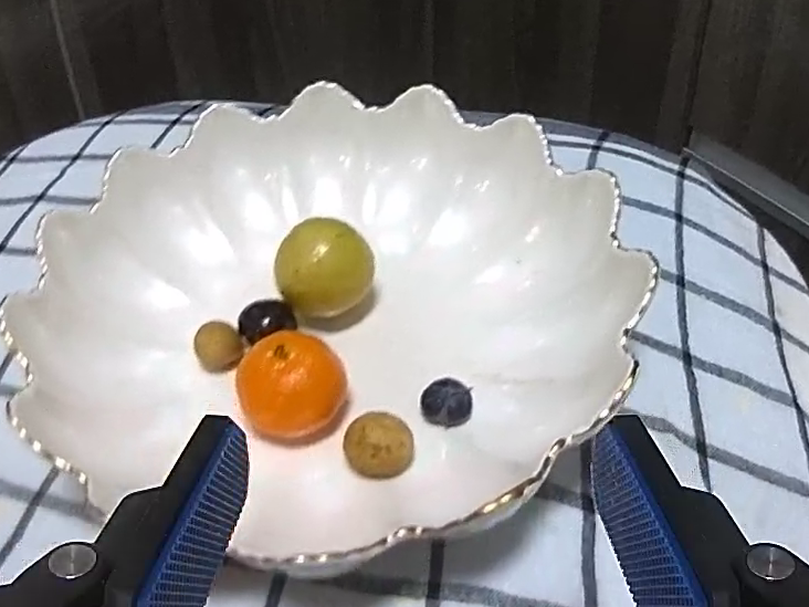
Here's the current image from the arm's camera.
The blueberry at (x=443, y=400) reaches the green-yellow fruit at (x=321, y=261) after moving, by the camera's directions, 5 centimeters to the left, 6 centimeters up and 3 centimeters forward.
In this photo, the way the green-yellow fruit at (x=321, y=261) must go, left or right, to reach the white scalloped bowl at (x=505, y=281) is right.
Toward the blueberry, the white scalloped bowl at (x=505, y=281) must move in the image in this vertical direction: down.
